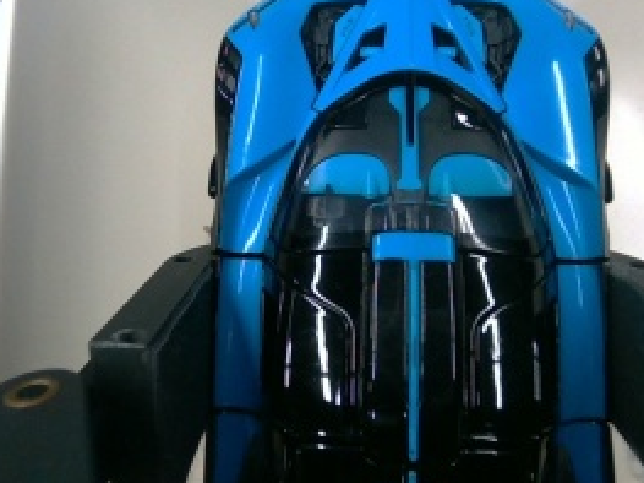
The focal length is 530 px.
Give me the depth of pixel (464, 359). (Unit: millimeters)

77 mm

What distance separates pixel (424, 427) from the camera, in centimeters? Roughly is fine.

8 cm

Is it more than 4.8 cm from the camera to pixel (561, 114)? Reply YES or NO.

YES

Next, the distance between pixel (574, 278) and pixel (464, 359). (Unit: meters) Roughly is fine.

0.02 m

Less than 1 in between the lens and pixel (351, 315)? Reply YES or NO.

NO

